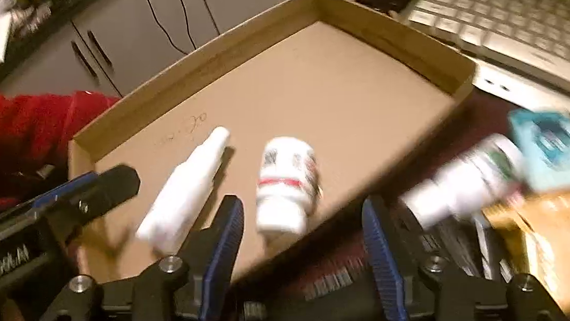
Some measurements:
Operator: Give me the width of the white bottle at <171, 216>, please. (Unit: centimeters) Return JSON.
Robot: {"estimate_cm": 2.9}
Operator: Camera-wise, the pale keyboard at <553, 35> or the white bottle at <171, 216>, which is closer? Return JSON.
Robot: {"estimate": "white bottle"}
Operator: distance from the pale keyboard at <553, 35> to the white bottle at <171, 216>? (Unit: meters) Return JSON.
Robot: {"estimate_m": 0.334}
